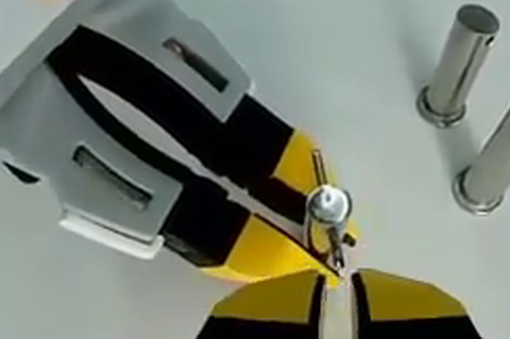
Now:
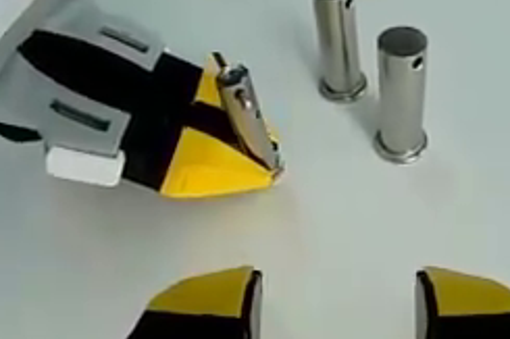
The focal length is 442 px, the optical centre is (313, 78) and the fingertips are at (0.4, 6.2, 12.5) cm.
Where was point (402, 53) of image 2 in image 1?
out of view
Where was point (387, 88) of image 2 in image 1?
[497, 146]
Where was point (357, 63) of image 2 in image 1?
[466, 94]
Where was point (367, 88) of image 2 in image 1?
[464, 121]
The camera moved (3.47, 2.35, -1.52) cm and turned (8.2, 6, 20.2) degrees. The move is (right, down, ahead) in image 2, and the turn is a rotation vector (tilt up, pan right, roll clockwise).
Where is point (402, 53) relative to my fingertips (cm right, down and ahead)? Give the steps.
Same point in image 1: out of view, so can't triangulate
Depth by eye ~ 16.5 cm
Right of the camera = (x - centre x) * depth / focal length = (402 - 313) * 16.5 / 442 = 3.3 cm
Down from the camera = (y - centre y) * depth / focal length = (53 - 78) * 16.5 / 442 = -0.9 cm
Offset = (right, down, depth) - fingertips = (3.3, -0.9, 16.5) - (0.4, 6.2, 12.5) = (2.9, -7.1, 4.0) cm
Would the fingertips close on that exact spot? no
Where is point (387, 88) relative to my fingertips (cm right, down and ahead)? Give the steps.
Same point in image 1: (497, 146)
Lens distortion: too large to triangulate
Depth by eye ~ 18.0 cm
Right of the camera = (x - centre x) * depth / focal length = (387 - 313) * 18.0 / 442 = 3.0 cm
Down from the camera = (y - centre y) * depth / focal length = (88 - 78) * 18.0 / 442 = 0.4 cm
Offset = (right, down, depth) - fingertips = (3.0, 0.4, 18.0) - (0.4, 6.2, 12.5) = (2.6, -5.8, 5.5) cm
Would the fingertips close on that exact spot? no
